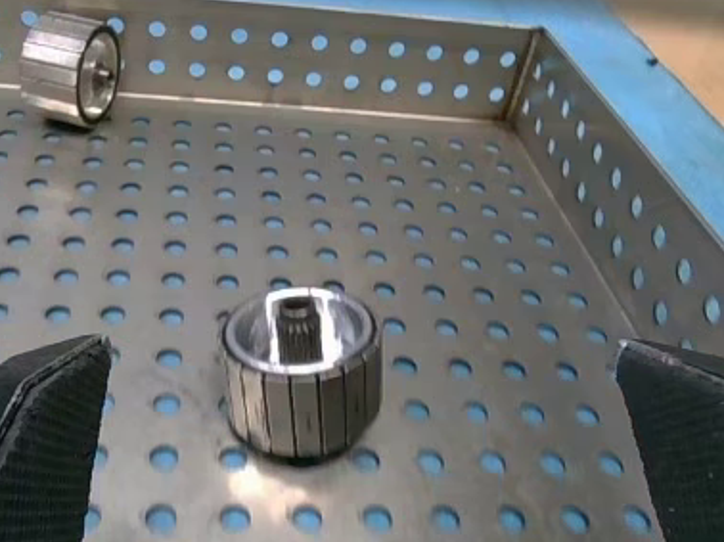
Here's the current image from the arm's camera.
The width of the metal rollers is 3.3 centimeters.
